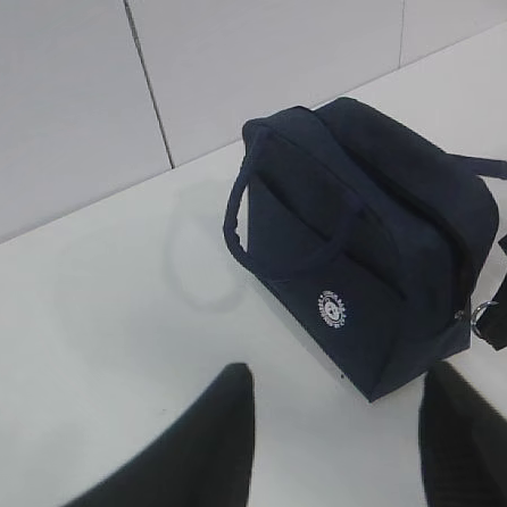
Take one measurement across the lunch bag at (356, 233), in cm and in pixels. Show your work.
True size ~ 22.1 cm
Edges: (327, 355), (385, 115)
Apparent size = sqrt((385 - 327)**2 + (355 - 115)**2) = 247 px
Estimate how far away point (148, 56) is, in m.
0.618
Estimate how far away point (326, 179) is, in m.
0.418
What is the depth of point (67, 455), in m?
0.469
